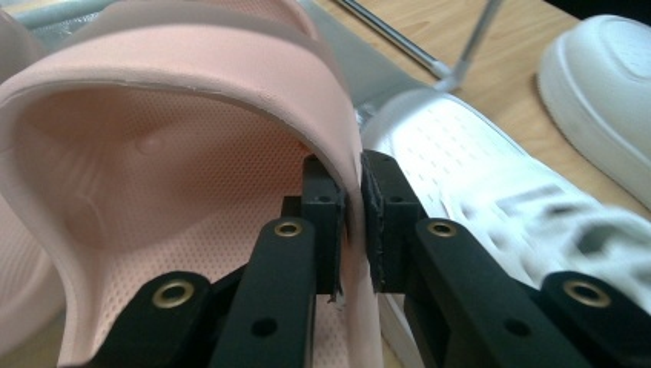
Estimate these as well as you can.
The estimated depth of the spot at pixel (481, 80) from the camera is 28.5 cm.
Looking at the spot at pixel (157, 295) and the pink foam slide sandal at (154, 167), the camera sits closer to the spot at pixel (157, 295).
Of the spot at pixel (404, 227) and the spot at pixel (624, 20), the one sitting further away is the spot at pixel (624, 20).
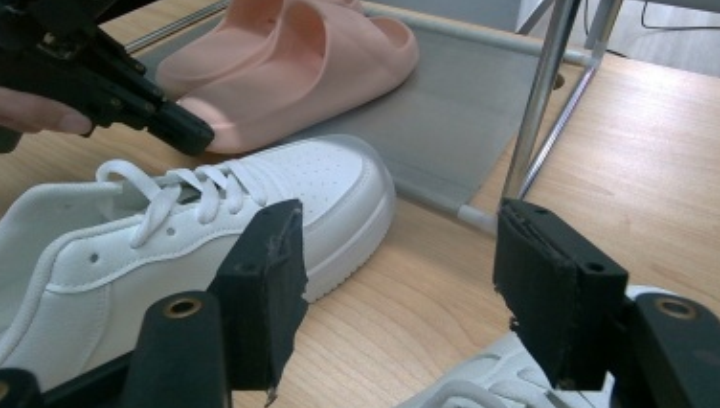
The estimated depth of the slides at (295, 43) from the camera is 41.7 cm.
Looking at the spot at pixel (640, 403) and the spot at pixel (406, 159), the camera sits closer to the spot at pixel (640, 403).
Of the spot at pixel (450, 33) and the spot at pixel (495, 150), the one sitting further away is the spot at pixel (450, 33).
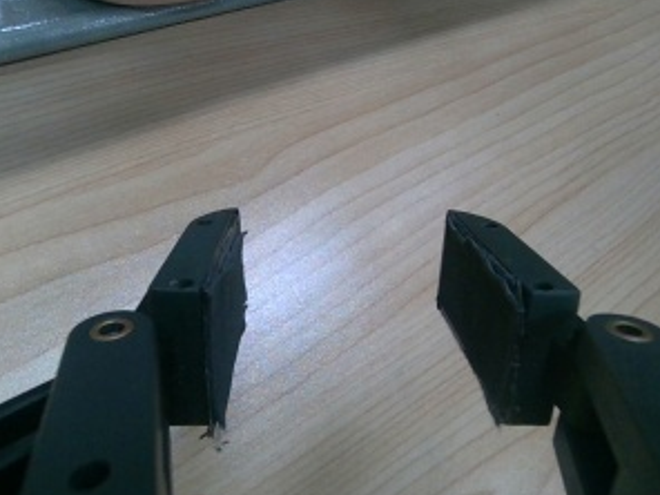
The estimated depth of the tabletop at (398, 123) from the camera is 19.8 cm.
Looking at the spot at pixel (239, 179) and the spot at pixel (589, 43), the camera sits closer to the spot at pixel (239, 179).
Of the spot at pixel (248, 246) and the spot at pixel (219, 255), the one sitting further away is the spot at pixel (248, 246).
